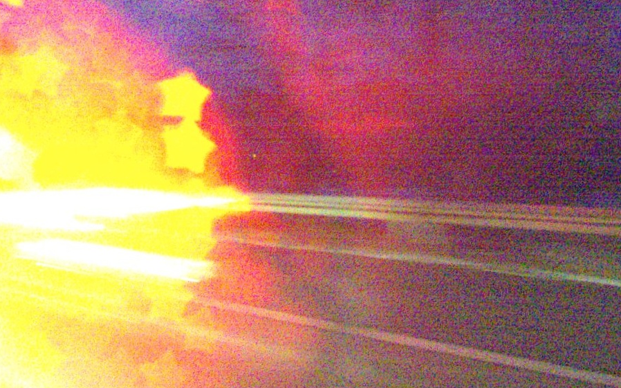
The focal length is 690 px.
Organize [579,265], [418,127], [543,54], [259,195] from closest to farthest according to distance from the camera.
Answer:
[259,195]
[579,265]
[543,54]
[418,127]

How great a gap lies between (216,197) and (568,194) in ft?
19.9

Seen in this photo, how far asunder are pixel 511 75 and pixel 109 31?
926 inches

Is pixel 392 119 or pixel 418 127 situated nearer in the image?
pixel 392 119

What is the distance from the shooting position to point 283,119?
97.9ft

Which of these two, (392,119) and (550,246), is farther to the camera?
(392,119)

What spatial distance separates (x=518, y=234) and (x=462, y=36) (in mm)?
17029

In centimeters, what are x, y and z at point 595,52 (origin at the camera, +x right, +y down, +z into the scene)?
(953, -473, 2438)

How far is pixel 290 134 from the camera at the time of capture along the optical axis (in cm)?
3183

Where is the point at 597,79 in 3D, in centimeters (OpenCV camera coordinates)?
(1048, -419, 2673)

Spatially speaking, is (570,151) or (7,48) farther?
(7,48)

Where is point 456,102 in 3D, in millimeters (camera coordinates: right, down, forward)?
(5242, -3328, 25902)

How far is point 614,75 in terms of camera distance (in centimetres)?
2657

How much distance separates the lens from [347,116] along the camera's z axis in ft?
91.4

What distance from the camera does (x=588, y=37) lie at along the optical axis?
83.1ft

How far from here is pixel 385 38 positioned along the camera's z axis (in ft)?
82.7

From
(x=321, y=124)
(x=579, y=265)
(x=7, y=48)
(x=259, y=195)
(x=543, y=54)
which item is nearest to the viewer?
(x=259, y=195)

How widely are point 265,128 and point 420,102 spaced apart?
11532 mm

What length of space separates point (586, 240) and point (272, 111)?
21759 mm

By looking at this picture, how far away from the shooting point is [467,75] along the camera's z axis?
1231 inches

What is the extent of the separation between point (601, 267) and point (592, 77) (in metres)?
20.2

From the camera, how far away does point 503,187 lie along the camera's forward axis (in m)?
8.94

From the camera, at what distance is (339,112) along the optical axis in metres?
27.8
